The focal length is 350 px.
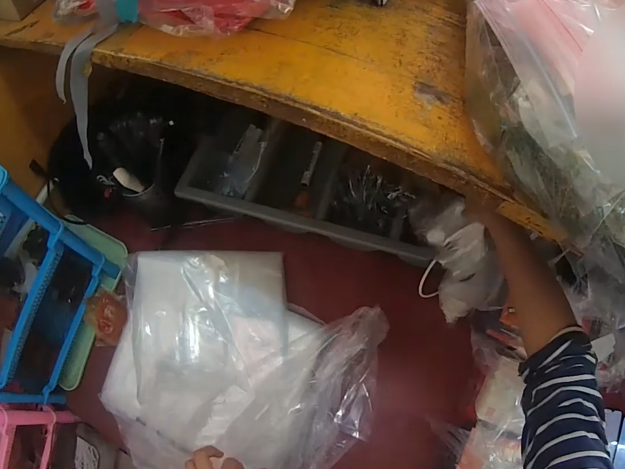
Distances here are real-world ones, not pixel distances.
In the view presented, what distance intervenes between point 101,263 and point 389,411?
0.53m

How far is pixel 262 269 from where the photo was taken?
555 millimetres

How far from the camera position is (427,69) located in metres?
0.21

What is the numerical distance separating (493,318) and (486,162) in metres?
0.41

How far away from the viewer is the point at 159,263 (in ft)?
1.73

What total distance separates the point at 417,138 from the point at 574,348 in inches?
10.49

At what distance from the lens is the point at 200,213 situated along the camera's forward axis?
61.9cm

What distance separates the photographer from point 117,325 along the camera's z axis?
51.1 cm

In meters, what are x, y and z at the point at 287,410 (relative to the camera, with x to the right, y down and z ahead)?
(-0.041, 0.238, 0.438)

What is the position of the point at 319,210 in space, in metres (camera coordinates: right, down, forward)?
(0.011, -0.038, 0.553)

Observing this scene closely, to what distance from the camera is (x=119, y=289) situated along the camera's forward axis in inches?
22.16

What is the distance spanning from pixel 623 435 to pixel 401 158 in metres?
0.79

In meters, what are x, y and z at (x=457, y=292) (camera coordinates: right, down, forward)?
(0.226, 0.091, 0.514)

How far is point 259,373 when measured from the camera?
43.0 cm

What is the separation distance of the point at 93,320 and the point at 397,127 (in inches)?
21.41

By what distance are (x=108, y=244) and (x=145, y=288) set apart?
0.442ft

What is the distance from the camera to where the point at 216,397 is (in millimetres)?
427

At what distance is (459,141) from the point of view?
184 millimetres
